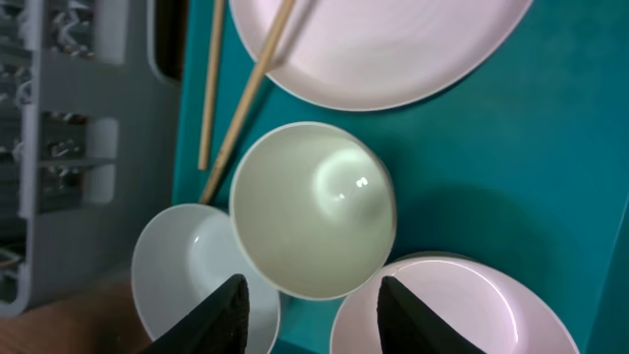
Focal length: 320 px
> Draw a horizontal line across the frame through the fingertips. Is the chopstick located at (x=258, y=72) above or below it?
Above
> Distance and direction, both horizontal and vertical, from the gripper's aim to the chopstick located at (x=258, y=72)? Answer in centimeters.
Left: 3.5cm / up: 4.7cm
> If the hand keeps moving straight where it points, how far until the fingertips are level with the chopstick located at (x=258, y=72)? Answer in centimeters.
14.1cm
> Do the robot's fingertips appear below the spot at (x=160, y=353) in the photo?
No
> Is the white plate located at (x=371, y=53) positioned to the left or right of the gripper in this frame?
Right
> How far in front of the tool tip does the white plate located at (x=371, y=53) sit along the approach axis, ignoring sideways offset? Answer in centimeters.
14.4cm
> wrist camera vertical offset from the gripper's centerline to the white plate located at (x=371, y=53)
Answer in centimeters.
Up: 5.8cm
